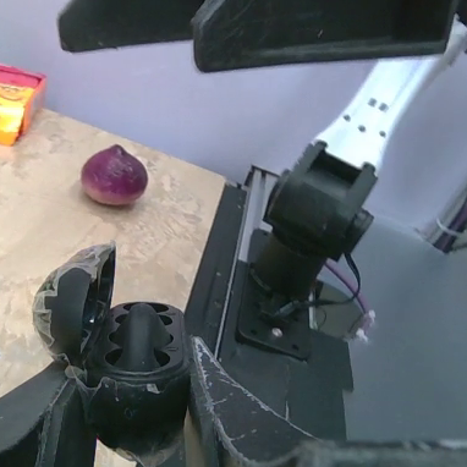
Q: How far off is the purple onion at pixel (115, 177) from whoever took this picture? Tell me briefly.
A: Estimated at 519 mm.
Q: Width of the purple onion at pixel (115, 177) please. Tell me briefly.
A: Looks like 67 mm.
